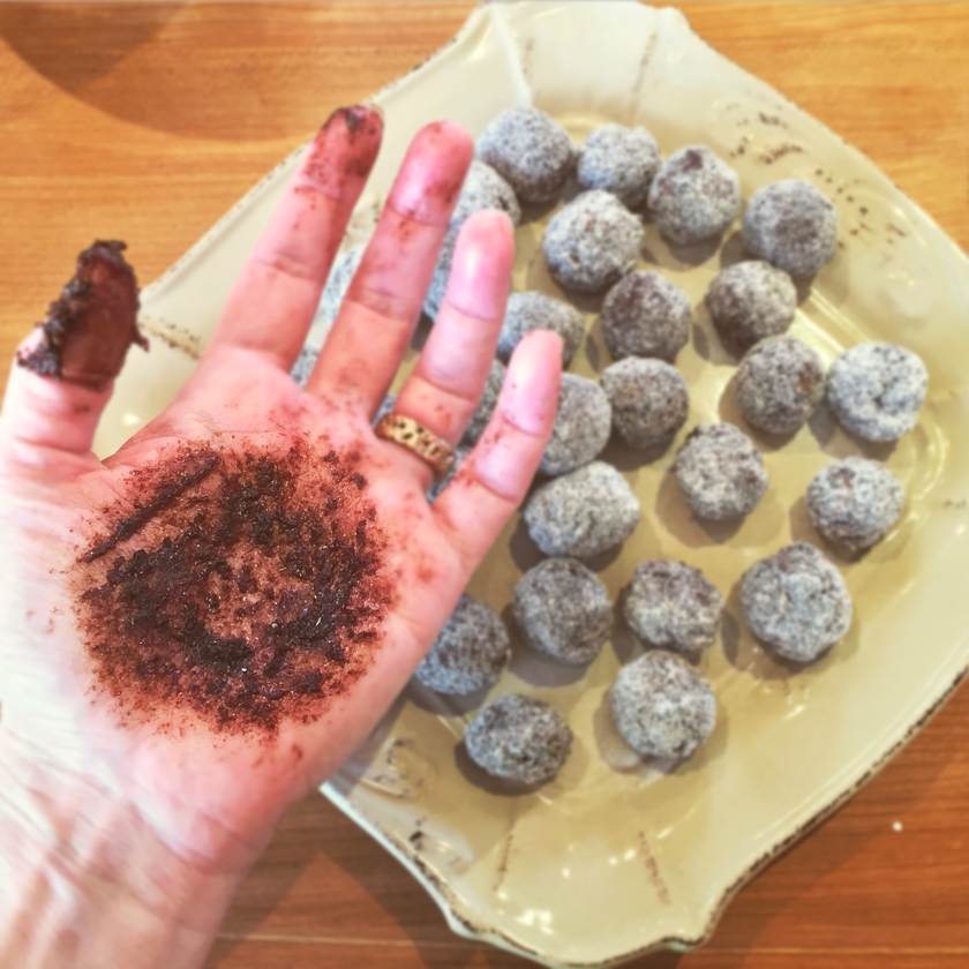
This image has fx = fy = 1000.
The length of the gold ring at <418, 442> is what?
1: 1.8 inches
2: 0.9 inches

2

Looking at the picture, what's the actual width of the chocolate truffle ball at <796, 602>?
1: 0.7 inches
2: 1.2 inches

2

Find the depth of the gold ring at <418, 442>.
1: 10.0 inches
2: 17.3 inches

1

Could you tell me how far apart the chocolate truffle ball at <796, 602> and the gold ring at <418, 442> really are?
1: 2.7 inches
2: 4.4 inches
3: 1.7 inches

2

